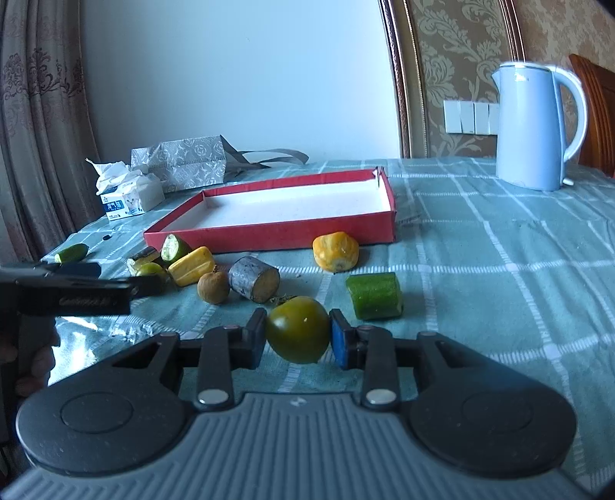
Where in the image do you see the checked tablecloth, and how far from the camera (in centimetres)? column 500, row 269, 21.1 cm
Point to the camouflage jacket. I'd need a view that shows the camouflage jacket, and this one doesn't.
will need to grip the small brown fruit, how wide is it 3.0 cm.
